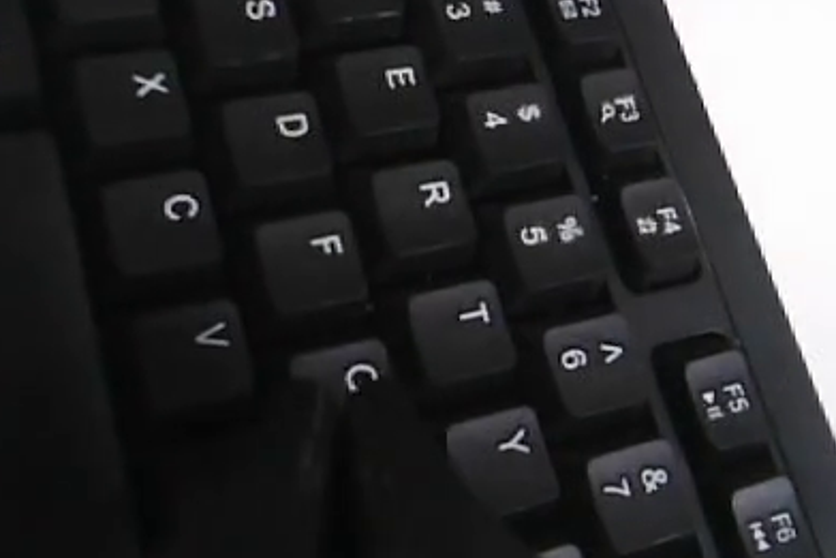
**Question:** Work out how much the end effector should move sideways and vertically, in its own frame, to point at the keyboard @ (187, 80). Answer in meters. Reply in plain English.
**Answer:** To line the gripper up with the keyboard @ (187, 80) in its own frame, it should move 0.021 m to the left and 0.038 m up.

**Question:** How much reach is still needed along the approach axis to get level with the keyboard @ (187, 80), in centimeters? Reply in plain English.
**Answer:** The approach-axis offset between the TCP and the keyboard @ (187, 80) is 5.2 cm.

